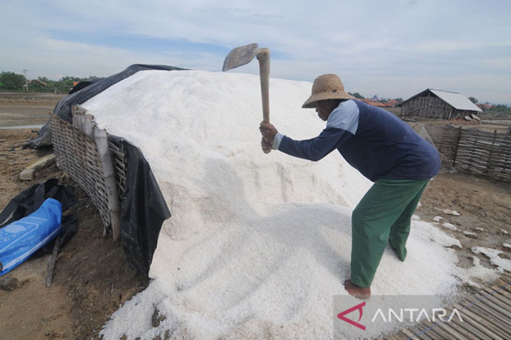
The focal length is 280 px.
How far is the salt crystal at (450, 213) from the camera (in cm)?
357.2
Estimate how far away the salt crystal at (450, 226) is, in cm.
311.7
